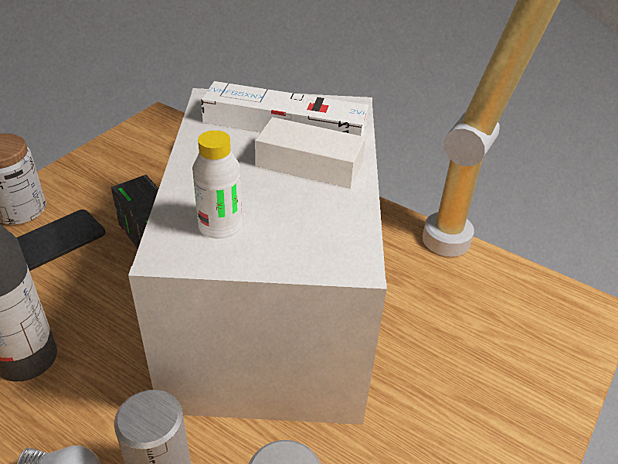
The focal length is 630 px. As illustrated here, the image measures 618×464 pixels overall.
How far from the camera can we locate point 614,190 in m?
2.659

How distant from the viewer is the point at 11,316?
0.717 meters

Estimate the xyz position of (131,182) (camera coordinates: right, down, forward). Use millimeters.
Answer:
(-271, -75, 968)

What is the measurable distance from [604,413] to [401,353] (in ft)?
4.277

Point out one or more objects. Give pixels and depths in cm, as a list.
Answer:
- box (280, 106): 77.6 cm
- bottle (217, 186): 60.2 cm
- phone (59, 238): 97.0 cm

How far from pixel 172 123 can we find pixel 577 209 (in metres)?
1.891

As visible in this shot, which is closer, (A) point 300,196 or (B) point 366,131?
(A) point 300,196

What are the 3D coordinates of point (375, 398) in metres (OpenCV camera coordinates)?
(0.082, 0.207, 0.789)

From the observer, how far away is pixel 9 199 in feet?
3.158

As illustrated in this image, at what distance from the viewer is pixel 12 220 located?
38.93 inches

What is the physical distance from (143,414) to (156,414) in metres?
0.013

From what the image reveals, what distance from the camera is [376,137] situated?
289.1 cm

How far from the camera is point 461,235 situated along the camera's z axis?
0.971 metres

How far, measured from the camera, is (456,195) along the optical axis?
922 mm

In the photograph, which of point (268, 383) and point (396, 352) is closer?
point (268, 383)

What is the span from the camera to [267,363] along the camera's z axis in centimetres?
68.8

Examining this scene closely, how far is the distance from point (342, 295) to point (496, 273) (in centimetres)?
43.2

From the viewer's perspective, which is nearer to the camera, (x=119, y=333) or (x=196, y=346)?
(x=196, y=346)
